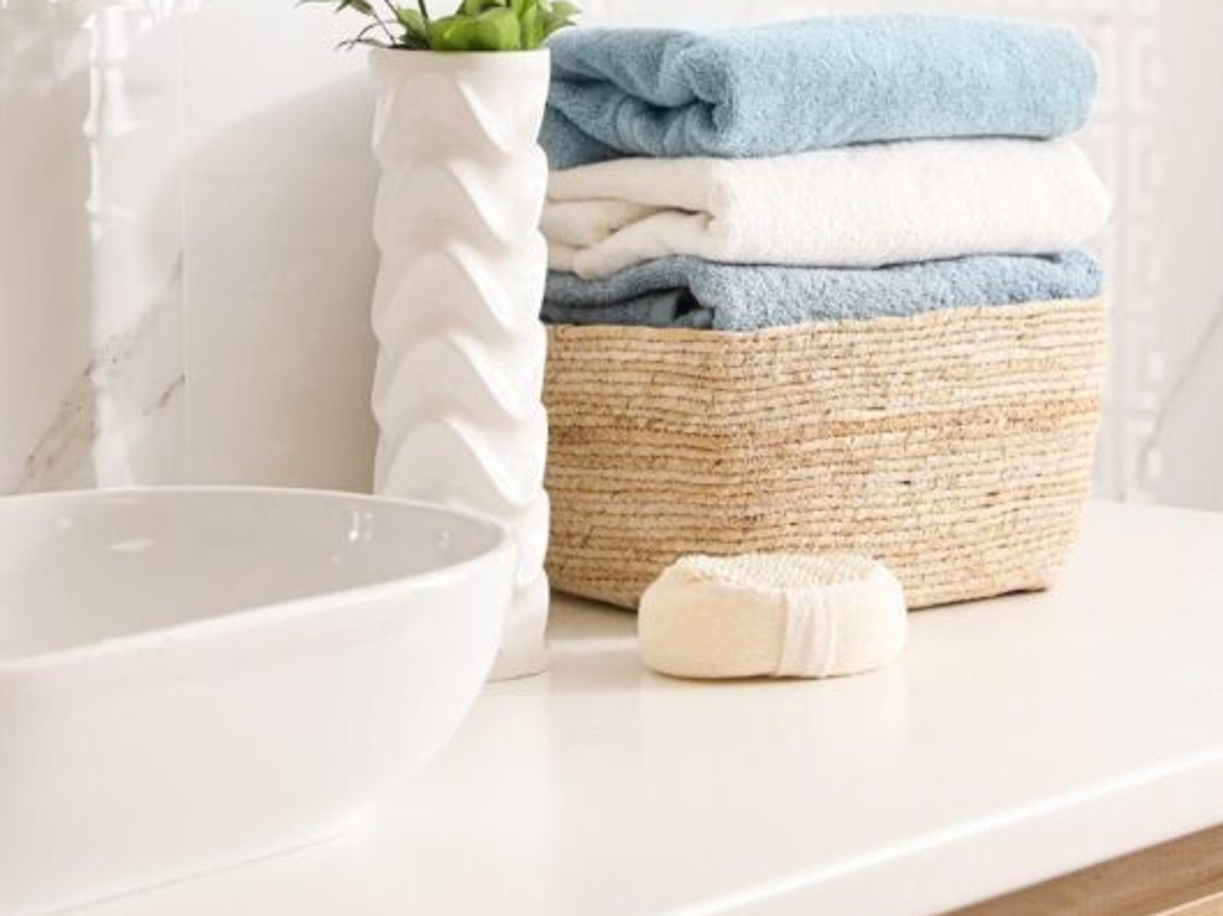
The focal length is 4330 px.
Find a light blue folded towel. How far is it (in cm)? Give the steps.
Pixel: (808, 290)
Opposite edges: (542, 304), (1097, 281)
Apparent size = sqrt((1097 - 542)^2 + (304 - 281)^2) = 555 px
Actual size ≈ 27.0 cm
Depth = focal length * actual size / apparent size = 4330 * 27.0 / 555 = 210.6 cm
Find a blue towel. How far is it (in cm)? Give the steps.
Pixel: (812, 84)
Opposite edges: (551, 98), (1097, 70)
Apparent size = sqrt((1097 - 551)^2 + (98 - 70)^2) = 547 px
Actual size ≈ 26.8 cm
Depth = focal length * actual size / apparent size = 4330 * 26.8 / 547 = 212.1 cm
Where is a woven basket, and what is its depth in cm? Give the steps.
Pixel: (826, 447)
Opposite edges: (551, 461), (1097, 426)
Apparent size = sqrt((1097 - 551)^2 + (461 - 426)^2) = 547 px
Actual size ≈ 26.7 cm
Depth = focal length * actual size / apparent size = 4330 * 26.7 / 547 = 211.4 cm
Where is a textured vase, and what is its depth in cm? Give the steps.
Pixel: (465, 301)
Opposite edges: (445, 56), (498, 676)
Apparent size = sqrt((498 - 445)^2 + (676 - 56)^2) = 622 px
Actual size ≈ 28.5 cm
Depth = focal length * actual size / apparent size = 4330 * 28.5 / 622 = 198.4 cm
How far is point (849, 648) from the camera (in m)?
1.971
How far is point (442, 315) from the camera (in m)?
1.984
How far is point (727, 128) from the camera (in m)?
2.064
